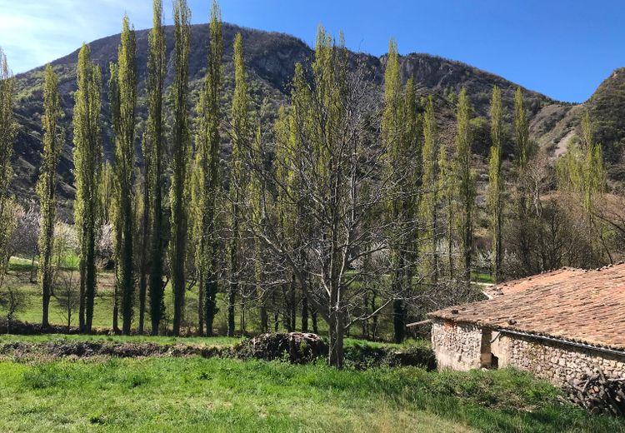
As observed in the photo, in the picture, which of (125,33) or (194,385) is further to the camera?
(125,33)

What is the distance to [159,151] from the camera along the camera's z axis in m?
24.5

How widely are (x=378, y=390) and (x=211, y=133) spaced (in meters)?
18.8

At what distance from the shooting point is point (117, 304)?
24.6m

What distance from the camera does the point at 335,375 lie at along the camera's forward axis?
7.99 metres

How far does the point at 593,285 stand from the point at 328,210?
10837 mm

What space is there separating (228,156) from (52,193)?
1047cm

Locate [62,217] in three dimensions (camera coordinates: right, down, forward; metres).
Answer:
(-31.76, 0.16, 57.88)

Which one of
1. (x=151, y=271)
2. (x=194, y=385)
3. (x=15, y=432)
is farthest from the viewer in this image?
(x=151, y=271)

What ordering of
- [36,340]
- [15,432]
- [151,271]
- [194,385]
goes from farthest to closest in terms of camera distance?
[151,271], [36,340], [194,385], [15,432]

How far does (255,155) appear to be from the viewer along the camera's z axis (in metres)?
8.66

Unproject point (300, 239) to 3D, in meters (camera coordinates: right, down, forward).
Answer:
(-0.33, 0.63, 12.45)

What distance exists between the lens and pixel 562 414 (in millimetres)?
7145

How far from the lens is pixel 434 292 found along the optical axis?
1196cm

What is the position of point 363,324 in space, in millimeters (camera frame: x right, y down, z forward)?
(3036, 6392, 27031)

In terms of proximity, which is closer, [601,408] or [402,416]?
[402,416]

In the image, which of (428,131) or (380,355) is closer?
(380,355)

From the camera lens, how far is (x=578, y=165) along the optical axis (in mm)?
32500

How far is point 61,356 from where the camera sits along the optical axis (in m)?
12.7

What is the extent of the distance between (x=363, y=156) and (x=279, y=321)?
16602 mm

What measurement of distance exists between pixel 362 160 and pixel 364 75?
369 centimetres

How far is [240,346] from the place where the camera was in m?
13.9

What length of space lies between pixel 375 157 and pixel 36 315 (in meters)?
25.0
